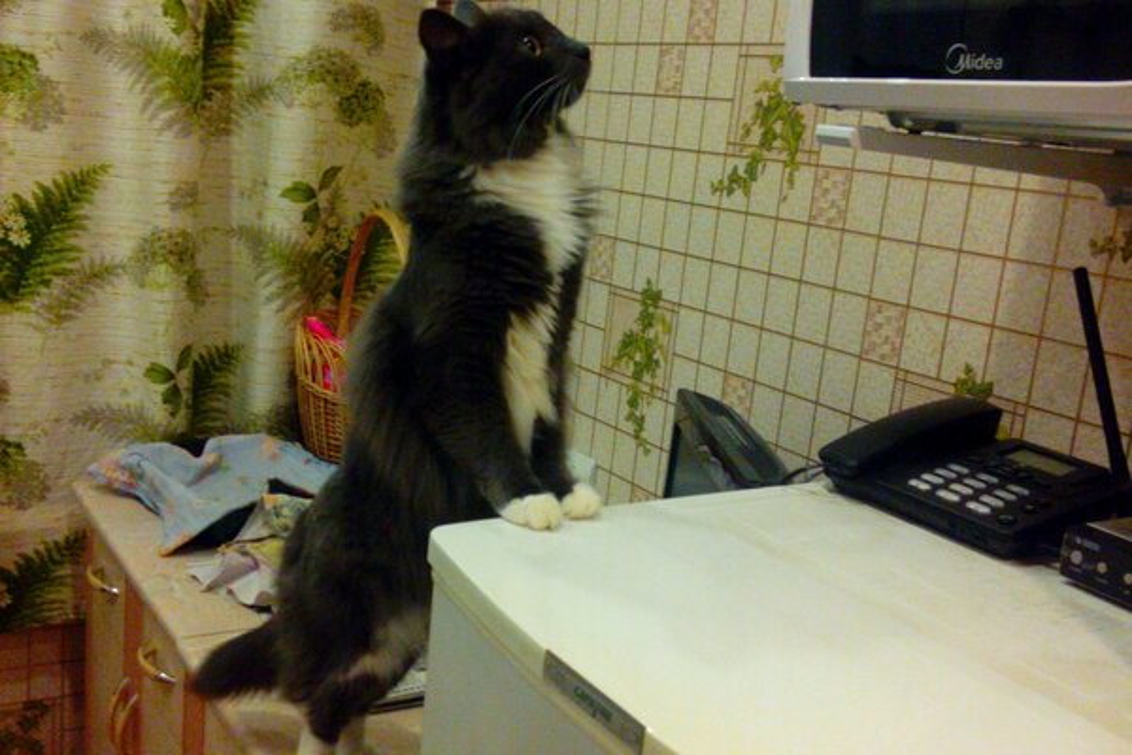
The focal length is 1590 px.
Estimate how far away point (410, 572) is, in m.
1.365
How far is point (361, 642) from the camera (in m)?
1.373
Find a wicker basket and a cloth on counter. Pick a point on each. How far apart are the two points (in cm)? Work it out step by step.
Wicker basket: pixel (331, 353), depth ≈ 201.0 cm
Cloth on counter: pixel (208, 480), depth ≈ 195.3 cm
Difference across the image ≈ 21.1 cm
Depth difference = 201.0 - 195.3 = 5.7 cm
Total distance = √(difference across the image² + depth difference²) = √(21.1² + 5.7²) = 21.9 cm
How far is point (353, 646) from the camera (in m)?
1.371
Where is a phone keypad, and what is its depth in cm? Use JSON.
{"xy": [982, 489], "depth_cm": 125.7}
